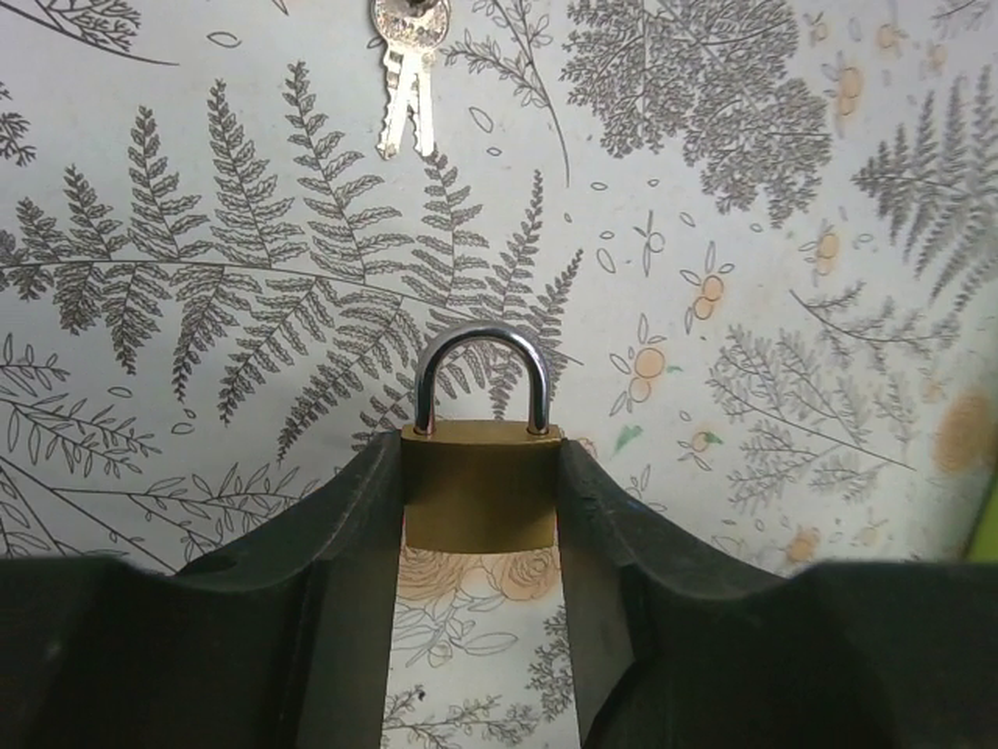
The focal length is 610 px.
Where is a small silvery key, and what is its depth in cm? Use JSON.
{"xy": [414, 27], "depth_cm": 15.7}
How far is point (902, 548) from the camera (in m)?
0.310
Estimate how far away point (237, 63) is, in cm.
14.4
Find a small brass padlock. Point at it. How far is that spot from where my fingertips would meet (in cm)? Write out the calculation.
Where the fingertips would meet: at (481, 454), depth ≈ 14.9 cm
Small brass padlock: at (479, 479), depth ≈ 14.1 cm
Ahead = object depth − fingertip depth = 14.1 − 14.9 = -0.8 cm
Right of the fingertips ≈ 0.0 cm
Down from the fingertips ≈ 0.5 cm
Straight-line distance = √(ahead² + right² + down²) = √((-0.8)² + 0.0² + 0.5²) = 0.9 cm
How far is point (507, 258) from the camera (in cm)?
18.4
